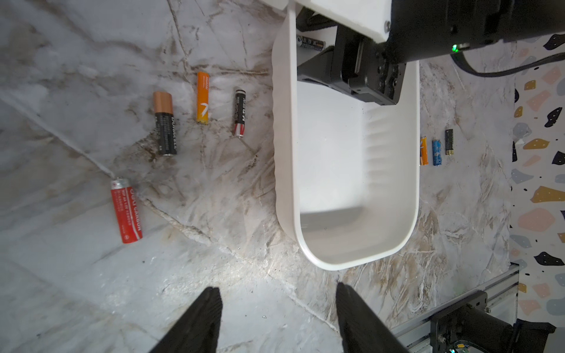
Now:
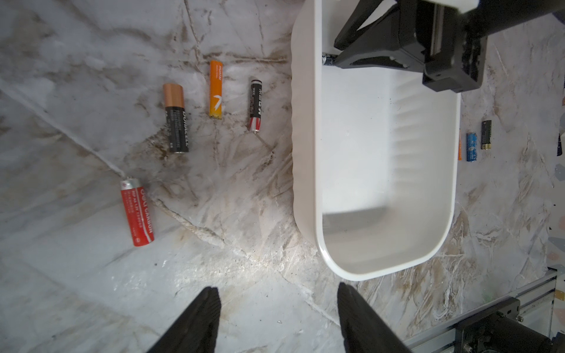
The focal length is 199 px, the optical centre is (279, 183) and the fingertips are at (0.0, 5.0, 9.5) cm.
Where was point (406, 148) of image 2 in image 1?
[378, 153]
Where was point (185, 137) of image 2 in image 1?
[173, 141]
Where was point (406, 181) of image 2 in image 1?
[378, 182]
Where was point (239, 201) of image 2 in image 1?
[225, 201]
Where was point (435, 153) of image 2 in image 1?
[402, 157]
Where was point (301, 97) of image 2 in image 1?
[280, 106]
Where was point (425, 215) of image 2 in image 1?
[395, 213]
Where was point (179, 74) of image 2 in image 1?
[168, 83]
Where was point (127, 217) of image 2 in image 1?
[116, 216]
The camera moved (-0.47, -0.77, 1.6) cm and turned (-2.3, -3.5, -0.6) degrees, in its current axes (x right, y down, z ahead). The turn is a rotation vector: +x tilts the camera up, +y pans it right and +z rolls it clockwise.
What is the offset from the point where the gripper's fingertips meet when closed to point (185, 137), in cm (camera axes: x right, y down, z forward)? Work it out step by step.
Same point in image 1: (173, 141)
Lens distortion: small
Corrected for the turn = (173, 141) rotated by (2.3, 3.5, 0.6) degrees = (188, 133)
Shift in y = 133 - 137 = -4 px, too small to triangulate
Depth ≈ 15.6 cm
Right of the camera ≈ -7.4 cm
Down from the camera ≈ -3.4 cm
Offset = (right, down, depth) - fingertips = (-7.4, -3.4, 15.6) - (0.0, 5.0, 9.5) = (-7.4, -8.4, 6.1) cm
Between the fingers? no
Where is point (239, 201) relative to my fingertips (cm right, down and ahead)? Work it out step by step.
Same point in image 1: (225, 201)
Lens distortion: small
Corrected for the turn = (225, 201) rotated by (2.3, 3.5, 0.6) degrees = (238, 192)
Shift in y = 192 - 201 = -9 px, too small to triangulate
Depth ≈ 18.5 cm
Right of the camera ≈ -3.7 cm
Down from the camera ≈ 1.5 cm
Offset = (right, down, depth) - fingertips = (-3.7, 1.5, 18.5) - (0.0, 5.0, 9.5) = (-3.7, -3.5, 9.0) cm
Between the fingers? no
